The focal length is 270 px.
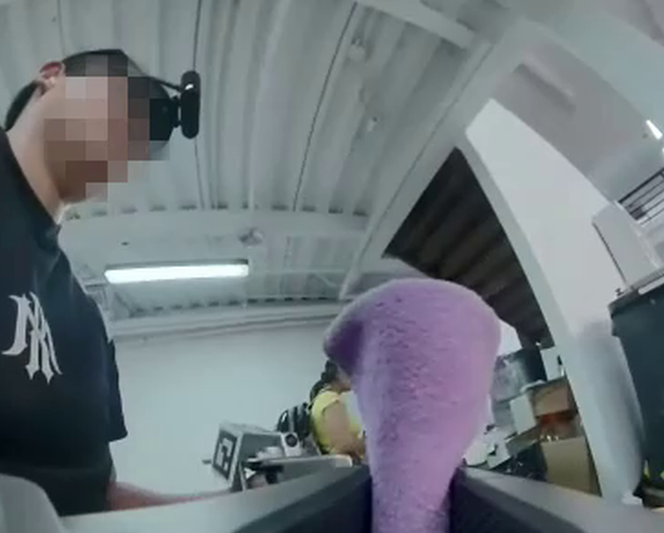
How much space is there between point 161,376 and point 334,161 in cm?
299.6

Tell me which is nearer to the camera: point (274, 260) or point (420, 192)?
point (420, 192)

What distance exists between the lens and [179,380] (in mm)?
3041

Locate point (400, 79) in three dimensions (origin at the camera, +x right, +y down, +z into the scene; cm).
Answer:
(33.9, -112.8, 155.1)

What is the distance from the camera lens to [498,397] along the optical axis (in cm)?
189.0

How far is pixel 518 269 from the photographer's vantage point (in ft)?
7.204

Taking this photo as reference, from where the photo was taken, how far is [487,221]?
207.6cm

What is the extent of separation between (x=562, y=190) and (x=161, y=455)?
15.020ft

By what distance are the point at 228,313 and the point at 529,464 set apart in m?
3.342

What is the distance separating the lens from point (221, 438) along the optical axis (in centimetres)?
30.2

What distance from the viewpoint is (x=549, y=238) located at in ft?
3.937

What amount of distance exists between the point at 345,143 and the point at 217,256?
1.527 m

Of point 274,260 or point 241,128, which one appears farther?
point 274,260

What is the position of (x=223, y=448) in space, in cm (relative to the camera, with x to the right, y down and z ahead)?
(-14.2, 20.5, 29.0)

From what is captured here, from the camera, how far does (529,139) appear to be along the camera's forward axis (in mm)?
2103

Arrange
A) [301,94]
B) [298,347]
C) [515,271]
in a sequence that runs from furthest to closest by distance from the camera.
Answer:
[298,347], [515,271], [301,94]

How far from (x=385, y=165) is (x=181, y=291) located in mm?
2471

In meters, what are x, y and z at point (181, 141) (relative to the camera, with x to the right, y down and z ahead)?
(-0.928, -0.774, 1.692)

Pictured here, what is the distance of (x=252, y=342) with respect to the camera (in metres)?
3.427

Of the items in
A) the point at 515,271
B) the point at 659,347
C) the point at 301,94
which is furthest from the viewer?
the point at 515,271

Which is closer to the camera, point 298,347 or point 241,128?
point 241,128

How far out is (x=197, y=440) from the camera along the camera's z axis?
8.720 feet

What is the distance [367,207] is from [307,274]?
46.39 inches
